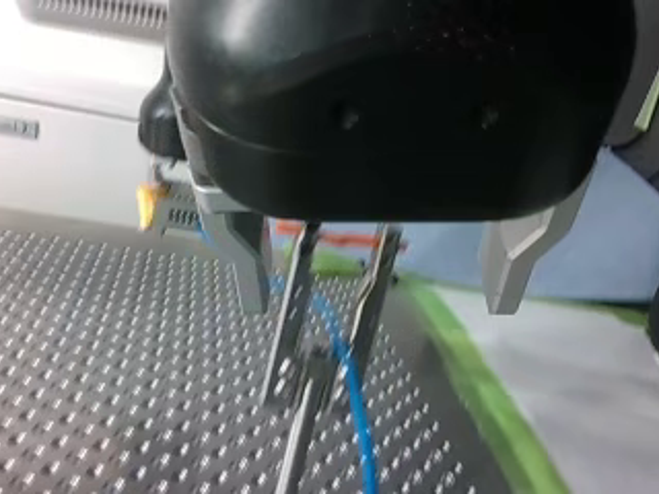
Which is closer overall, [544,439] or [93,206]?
[544,439]

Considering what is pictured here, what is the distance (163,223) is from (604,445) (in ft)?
1.116

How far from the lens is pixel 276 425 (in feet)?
1.208

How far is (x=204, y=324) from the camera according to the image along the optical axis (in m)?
0.471

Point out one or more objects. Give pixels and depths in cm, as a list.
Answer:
- clip (318, 371): 19.7 cm
- thin post (297, 453): 20.6 cm

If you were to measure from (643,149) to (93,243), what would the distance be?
917 mm

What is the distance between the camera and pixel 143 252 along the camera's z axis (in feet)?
1.900

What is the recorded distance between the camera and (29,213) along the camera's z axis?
608 mm

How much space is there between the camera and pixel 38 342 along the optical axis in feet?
1.295

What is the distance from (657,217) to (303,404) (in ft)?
2.972

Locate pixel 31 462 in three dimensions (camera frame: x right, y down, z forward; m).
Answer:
(-0.142, 0.103, 0.297)

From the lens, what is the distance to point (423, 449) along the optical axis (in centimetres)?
37.7

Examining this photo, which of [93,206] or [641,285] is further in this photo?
[93,206]

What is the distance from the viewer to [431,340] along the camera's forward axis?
20.93 inches

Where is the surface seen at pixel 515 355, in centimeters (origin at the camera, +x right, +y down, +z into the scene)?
(16.5, 9.6, 55.0)

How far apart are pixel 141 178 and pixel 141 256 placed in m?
0.543

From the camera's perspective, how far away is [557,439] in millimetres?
429

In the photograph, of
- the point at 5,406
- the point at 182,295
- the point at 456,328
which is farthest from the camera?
the point at 456,328
